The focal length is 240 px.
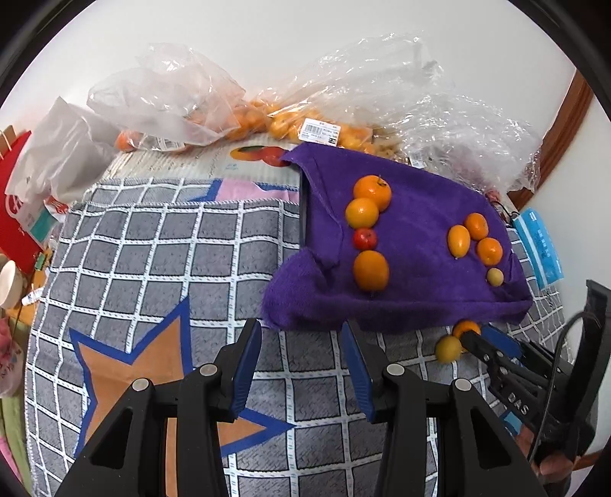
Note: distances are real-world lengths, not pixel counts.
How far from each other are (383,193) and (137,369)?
0.282 meters

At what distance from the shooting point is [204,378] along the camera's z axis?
6.9 centimetres

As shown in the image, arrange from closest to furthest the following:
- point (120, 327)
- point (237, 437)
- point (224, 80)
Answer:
point (237, 437), point (120, 327), point (224, 80)

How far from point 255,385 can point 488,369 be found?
0.617 feet

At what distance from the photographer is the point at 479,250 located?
0.825 ft

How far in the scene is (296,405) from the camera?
5.76 inches

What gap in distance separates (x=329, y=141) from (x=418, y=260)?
0.202 meters

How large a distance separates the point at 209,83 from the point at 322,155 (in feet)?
0.538

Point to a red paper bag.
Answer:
[12, 212]

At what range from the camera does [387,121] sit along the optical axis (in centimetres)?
30.6

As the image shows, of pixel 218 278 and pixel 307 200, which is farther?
pixel 307 200

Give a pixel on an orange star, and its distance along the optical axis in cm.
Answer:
[126,367], 13.2 cm

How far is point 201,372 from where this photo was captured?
7.2 cm

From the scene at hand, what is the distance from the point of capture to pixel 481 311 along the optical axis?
7.32 inches

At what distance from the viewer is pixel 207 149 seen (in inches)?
10.94

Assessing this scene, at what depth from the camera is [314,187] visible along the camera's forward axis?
22.9 centimetres

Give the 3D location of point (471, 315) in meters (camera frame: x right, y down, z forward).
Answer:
(0.172, 0.050, 0.188)

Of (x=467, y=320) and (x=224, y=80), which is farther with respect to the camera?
(x=224, y=80)

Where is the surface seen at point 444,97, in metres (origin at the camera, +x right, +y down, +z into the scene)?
(0.222, -0.260, 0.243)
